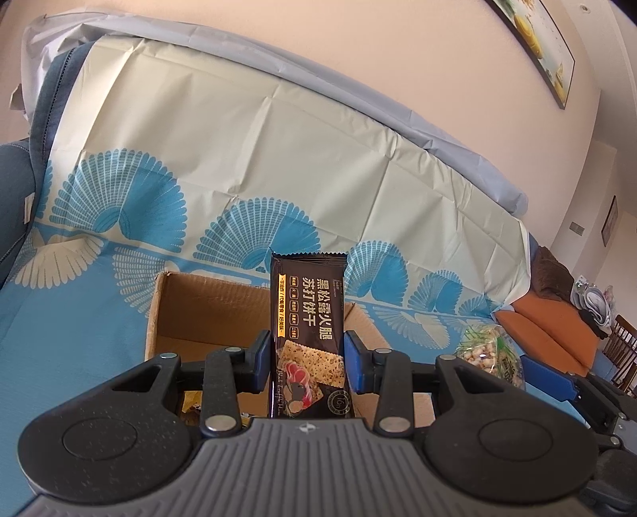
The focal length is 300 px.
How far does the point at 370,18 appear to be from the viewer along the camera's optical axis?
605mm

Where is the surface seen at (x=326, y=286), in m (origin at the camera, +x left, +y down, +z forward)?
(-0.008, 0.010, 0.141)

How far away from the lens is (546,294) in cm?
100.6

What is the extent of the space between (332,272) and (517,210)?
4.151ft

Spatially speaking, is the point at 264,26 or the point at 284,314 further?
the point at 264,26

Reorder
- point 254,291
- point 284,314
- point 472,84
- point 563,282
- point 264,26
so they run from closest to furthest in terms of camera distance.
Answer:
point 284,314, point 254,291, point 264,26, point 472,84, point 563,282

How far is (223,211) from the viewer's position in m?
0.53

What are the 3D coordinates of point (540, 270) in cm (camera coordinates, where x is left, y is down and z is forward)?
(-107.3, 2.1, 106.9)

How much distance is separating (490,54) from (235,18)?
94.5 cm

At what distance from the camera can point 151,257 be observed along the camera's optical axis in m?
0.48

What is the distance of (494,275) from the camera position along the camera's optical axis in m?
1.02

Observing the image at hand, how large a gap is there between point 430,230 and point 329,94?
0.46 metres

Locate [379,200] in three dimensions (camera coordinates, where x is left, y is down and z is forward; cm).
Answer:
(-17.0, -15.8, 69.0)

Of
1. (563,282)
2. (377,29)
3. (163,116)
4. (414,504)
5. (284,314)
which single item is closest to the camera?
(414,504)

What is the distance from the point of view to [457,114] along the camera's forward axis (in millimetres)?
833

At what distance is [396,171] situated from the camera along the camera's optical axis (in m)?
0.69

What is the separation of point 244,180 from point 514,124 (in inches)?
46.42

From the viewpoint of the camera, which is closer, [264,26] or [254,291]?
[254,291]

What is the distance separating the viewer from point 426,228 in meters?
0.78

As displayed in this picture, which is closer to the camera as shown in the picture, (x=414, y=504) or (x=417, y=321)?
(x=414, y=504)

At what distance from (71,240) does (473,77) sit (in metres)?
1.25

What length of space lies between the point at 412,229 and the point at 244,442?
0.78 meters

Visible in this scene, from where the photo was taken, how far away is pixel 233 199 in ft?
1.74
